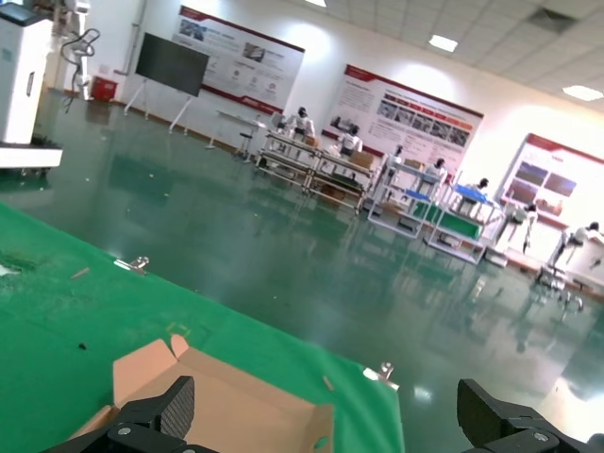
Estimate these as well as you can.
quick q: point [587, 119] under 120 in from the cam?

No.

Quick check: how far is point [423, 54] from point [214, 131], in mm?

4126 mm.

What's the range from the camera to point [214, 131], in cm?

718.7 cm.

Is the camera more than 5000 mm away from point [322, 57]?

Yes.

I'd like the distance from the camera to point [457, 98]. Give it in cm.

664.8 cm.

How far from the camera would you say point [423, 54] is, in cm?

662.7 cm.

